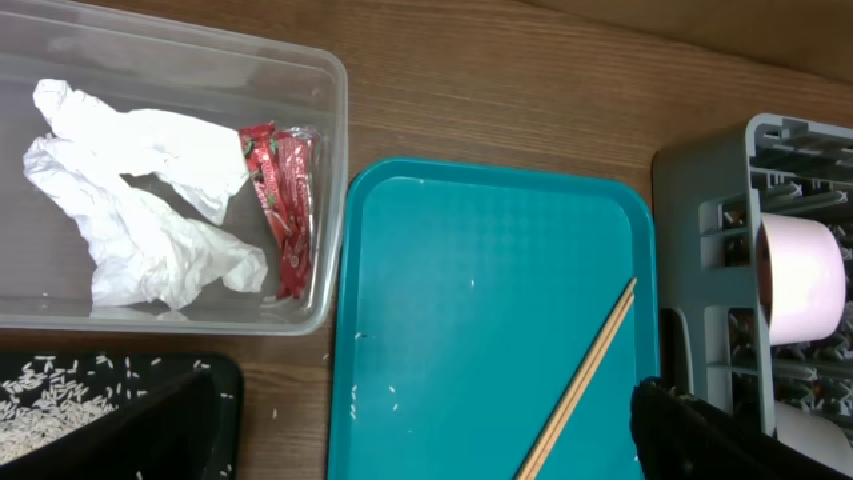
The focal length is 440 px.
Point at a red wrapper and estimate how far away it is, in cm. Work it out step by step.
Pixel: (276, 151)
Opposite edges: (276, 132), (308, 278)
Span in pixels = √((308 − 276)² + (278 − 132)²) = 149 px
True span ≈ 11.6 cm
Distance from the camera = focal length × true span / span in pixels = 440 × 11.6 / 149 = 34.3 cm
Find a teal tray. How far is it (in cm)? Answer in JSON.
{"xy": [496, 254], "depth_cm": 39.9}
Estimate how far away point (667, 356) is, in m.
0.419
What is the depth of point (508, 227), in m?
0.406
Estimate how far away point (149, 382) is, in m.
0.319
